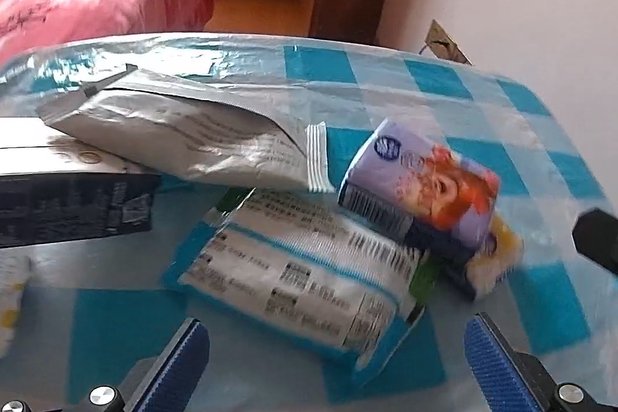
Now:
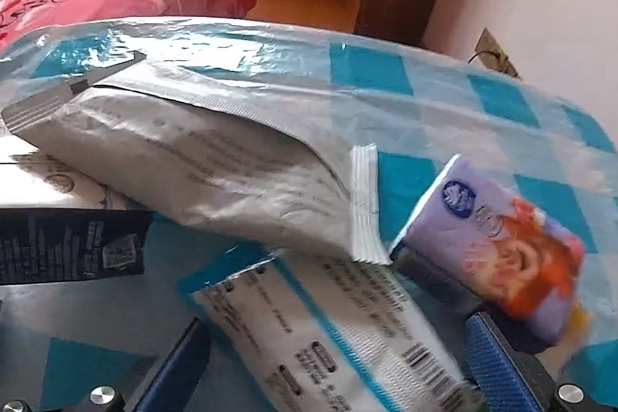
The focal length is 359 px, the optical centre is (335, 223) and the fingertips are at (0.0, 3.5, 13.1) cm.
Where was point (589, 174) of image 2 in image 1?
[521, 134]
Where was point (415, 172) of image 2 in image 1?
[359, 141]
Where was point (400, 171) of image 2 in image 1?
[347, 141]
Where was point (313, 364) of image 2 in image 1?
[295, 276]
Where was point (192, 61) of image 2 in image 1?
[171, 70]
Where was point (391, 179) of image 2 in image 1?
[339, 147]
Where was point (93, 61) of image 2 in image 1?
[83, 76]
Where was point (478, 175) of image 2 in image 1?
[405, 132]
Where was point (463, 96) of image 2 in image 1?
[401, 79]
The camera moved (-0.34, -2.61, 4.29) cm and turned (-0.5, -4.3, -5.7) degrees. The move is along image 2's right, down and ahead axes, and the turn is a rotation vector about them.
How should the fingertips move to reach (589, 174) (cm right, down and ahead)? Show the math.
Same point in image 1: (521, 134)
Lens distortion: large, but it mostly cancels out here
Without the rotation = (521, 134) rotated by (0.5, 4.3, 5.7) degrees = (566, 148)
Shift in y = 148 - 174 = -26 px
Pixels from centre = 148 - 223 = -75 px
Depth = (focal length * move down - pixels from centre * move ahead) / shift = (359 * (-2.61) - (-75) * 4.29) / (-26) = (-936.99 - (-321.75)) / (-26) = -615.24 / (-26) = 23.7 cm
Right of the camera ≈ 20.6 cm
Down from the camera ≈ -4.0 cm
From the fingertips = (right, down, depth) - fingertips = (20.6, -4.0, 23.7) - (0.0, 3.5, 13.1) = (20.6, -7.5, 10.6) cm
Would the fingertips close on that exact spot? no
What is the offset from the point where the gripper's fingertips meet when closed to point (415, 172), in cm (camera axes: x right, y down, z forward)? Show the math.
Same point in image 1: (359, 141)
Lens distortion: small
Without the rotation = (359, 141) rotated by (0.5, 4.3, 5.7) degrees = (395, 141)
Shift in y = 141 - 172 = -31 px
Pixels from centre = 141 - 223 = -82 px
Depth = (focal length * move down - pixels from centre * move ahead) / shift = (359 * (-2.61) - (-82) * 4.29) / (-31) = (-936.99 - (-351.78)) / (-31) = -585.21 / (-31) = 18.9 cm
Right of the camera = (x - centre x) * depth / focal length = (415 - 335) * 18.9 / 359 = 4.2 cm
Down from the camera = (y - centre y) * depth / focal length = (172 - 223) * 18.9 / 359 = -2.7 cm
From the fingertips = (right, down, depth) - fingertips = (4.2, -2.7, 18.9) - (0.0, 3.5, 13.1) = (4.2, -6.2, 5.8) cm
Would the fingertips close on that exact spot? no
